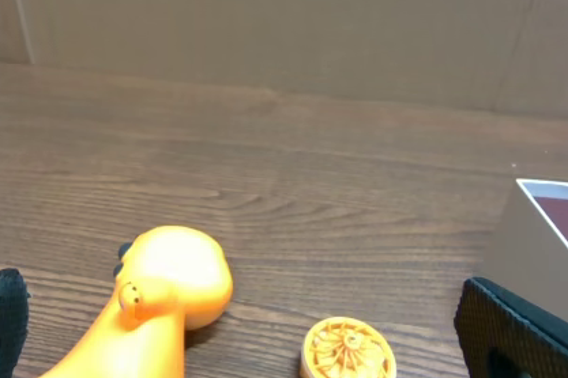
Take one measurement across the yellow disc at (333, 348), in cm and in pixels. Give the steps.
Real span ≈ 4.8 cm
Endpoints: (303, 348), (388, 348)
Span in pixels = 388 − 303 = 85 px
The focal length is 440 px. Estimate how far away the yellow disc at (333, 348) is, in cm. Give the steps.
Depth = focal length × real span / span in pixels = 440 × 4.8 / 85 = 24.8 cm
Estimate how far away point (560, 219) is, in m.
0.290
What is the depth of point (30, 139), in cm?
48.0
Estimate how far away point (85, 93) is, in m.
0.587
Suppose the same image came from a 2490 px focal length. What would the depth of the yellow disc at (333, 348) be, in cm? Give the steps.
Depth = focal length × real span / span in pixels = 2490 × 4.8 / 85 = 140.6 cm
